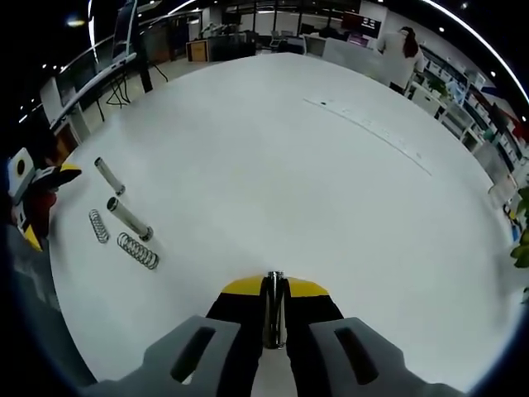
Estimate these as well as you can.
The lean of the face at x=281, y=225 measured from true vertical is 90°.
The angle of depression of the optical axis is 56°.
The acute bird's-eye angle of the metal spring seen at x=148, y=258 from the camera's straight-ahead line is 73°.
